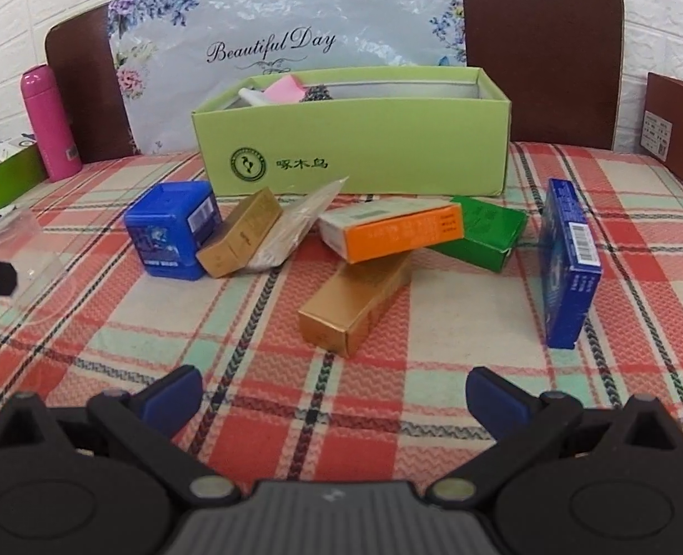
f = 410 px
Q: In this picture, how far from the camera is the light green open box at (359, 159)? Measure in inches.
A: In camera coordinates, the light green open box at (359, 159) has a depth of 13.6 inches.
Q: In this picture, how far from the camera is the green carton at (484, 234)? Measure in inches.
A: In camera coordinates, the green carton at (484, 234) has a depth of 10.9 inches.
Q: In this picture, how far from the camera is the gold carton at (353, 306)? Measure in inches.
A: In camera coordinates, the gold carton at (353, 306) has a depth of 8.7 inches.
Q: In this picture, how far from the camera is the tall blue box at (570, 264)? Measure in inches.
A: In camera coordinates, the tall blue box at (570, 264) has a depth of 7.2 inches.
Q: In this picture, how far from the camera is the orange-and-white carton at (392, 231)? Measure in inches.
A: In camera coordinates, the orange-and-white carton at (392, 231) has a depth of 8.3 inches.
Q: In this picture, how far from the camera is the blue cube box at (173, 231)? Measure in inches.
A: In camera coordinates, the blue cube box at (173, 231) has a depth of 10.4 inches.
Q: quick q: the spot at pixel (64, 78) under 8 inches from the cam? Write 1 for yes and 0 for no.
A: 0
